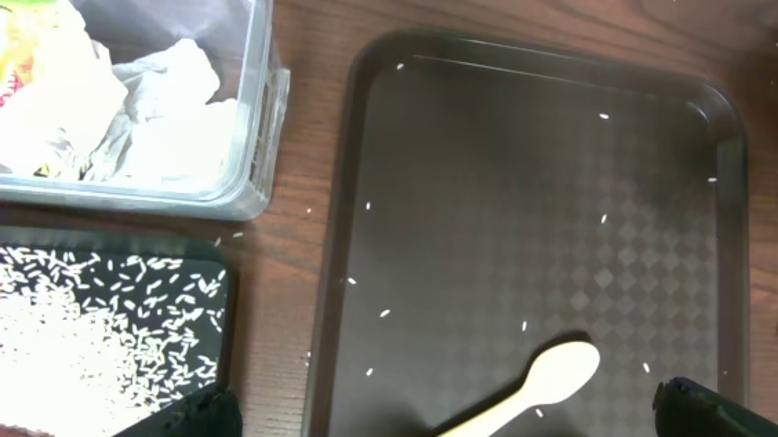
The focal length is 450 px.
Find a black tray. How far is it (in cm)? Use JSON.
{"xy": [544, 163], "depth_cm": 32.7}
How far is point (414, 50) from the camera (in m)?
0.321
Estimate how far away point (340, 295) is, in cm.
29.3
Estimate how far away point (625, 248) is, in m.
0.327
